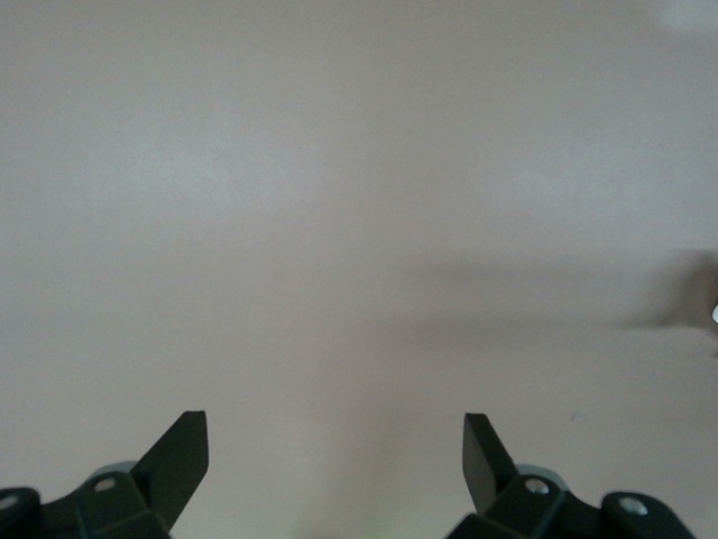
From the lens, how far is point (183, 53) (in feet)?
1.93

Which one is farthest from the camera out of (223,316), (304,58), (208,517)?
(208,517)

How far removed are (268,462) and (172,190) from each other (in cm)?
43.5

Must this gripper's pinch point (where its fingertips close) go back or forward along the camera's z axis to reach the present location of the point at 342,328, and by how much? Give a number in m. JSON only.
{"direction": "forward", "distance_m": 0.485}

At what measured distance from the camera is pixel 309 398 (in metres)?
0.66

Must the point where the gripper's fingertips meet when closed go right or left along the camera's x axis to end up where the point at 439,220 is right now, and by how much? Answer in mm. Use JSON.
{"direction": "right", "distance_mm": 121}

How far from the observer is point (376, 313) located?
0.65 meters

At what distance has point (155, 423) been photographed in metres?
0.66

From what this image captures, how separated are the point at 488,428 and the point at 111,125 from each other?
0.65 meters

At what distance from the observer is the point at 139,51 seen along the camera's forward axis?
0.59 metres

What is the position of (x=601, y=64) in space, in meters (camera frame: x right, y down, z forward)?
(0.337, -0.295, 0.606)

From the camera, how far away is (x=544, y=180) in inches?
24.69

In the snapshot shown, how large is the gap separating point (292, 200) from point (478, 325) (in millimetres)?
331

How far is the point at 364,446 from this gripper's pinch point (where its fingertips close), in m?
0.55

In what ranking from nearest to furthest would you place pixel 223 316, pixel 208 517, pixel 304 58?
pixel 304 58, pixel 223 316, pixel 208 517

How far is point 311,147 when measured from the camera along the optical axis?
0.61m

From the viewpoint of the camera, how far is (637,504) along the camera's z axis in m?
0.09

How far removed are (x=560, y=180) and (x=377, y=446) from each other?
48.6 cm

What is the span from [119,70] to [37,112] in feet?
0.42

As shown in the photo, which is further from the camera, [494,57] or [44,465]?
[44,465]

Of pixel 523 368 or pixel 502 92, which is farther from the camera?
pixel 523 368

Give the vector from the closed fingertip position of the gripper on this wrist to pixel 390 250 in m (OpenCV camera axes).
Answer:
(0.052, -0.096, 0.471)

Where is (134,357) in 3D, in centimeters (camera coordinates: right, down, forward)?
(-34.2, 12.5, 64.7)

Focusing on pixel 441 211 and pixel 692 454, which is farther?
pixel 692 454

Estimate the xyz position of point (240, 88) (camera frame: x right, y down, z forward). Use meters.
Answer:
(-0.168, -0.257, 0.597)

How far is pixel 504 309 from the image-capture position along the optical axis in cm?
65.3

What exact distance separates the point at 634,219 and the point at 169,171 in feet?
2.22
